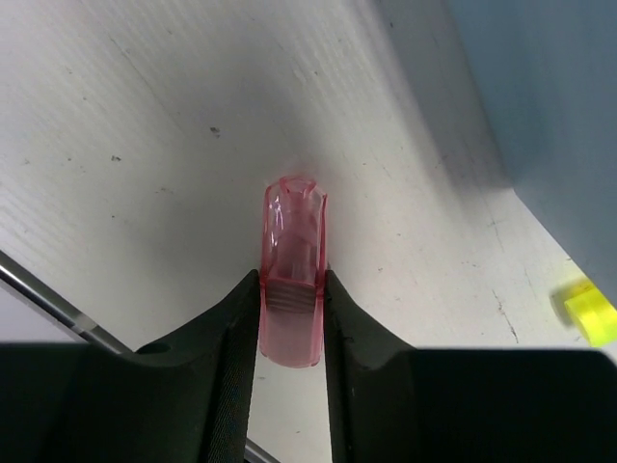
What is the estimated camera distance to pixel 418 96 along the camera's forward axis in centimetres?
11.0

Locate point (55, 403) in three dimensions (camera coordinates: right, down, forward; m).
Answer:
(-0.021, 0.014, 0.031)

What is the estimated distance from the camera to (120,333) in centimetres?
16.9

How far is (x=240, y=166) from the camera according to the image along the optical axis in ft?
0.403

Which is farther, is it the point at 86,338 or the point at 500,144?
the point at 86,338

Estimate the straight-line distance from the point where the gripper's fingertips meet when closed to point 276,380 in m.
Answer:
0.066

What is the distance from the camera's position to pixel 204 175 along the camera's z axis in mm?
125

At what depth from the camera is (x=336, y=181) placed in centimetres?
12.6

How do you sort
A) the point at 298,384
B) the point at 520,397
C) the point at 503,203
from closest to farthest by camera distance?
the point at 520,397 < the point at 503,203 < the point at 298,384

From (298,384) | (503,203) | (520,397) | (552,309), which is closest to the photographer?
(520,397)

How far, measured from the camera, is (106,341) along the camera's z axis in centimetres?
17.2

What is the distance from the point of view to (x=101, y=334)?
0.170 m

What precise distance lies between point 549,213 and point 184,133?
107 mm

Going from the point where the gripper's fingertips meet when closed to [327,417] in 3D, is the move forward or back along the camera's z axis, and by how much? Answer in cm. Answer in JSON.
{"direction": "forward", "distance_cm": 5.6}

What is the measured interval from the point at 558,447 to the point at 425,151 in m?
0.102

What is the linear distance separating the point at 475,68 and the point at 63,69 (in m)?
0.115

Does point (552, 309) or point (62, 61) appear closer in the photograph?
point (62, 61)

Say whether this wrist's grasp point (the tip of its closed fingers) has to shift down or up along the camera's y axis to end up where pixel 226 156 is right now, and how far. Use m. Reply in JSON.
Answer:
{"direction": "up", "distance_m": 0.042}

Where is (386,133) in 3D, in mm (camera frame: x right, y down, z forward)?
(24, -32, 116)

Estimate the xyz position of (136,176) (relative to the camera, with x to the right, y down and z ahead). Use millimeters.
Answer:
(-57, -20, 125)

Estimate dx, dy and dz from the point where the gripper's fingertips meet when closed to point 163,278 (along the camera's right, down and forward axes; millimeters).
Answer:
(-52, 0, 1)

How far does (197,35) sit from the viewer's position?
10.2 cm

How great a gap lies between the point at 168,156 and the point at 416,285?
0.339 feet

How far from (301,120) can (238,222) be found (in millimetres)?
43

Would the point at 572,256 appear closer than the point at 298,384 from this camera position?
Yes

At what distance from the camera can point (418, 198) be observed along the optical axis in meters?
0.129

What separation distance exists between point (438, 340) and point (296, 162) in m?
0.105
